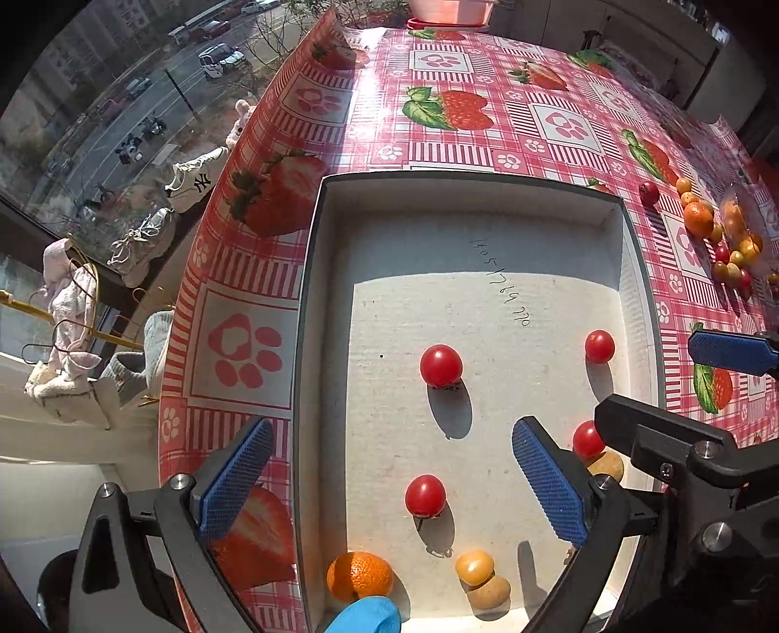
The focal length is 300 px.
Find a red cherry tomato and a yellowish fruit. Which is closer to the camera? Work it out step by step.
Red cherry tomato: at (439, 365), depth ≈ 15.1 cm
Yellowish fruit: at (474, 566), depth ≈ 12.4 cm
Comparison: 12.4 < 15.1
Closer: yellowish fruit
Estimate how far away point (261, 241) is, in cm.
18.2
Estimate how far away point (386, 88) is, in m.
0.241
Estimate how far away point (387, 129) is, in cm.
22.3
